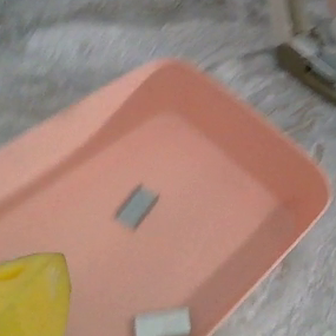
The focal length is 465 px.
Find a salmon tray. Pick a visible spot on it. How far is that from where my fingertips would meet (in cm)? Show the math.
Where the fingertips would meet: at (213, 279), depth ~ 9.3 cm
Salmon tray: at (213, 164), depth ~ 28.4 cm
Forward = object depth - fingertip depth = 28.4 - 9.3 = 19.1 cm
Right of the fingertips ~ 0.3 cm
Down from the fingertips ~ 0.1 cm
Total distance = sqrt(forward**2 + right**2 + down**2) = sqrt(19.1**2 + 0.3**2 + 0.1**2) = 19.1 cm
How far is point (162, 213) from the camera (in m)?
0.258
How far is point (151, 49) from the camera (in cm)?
34.7
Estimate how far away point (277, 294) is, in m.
0.238
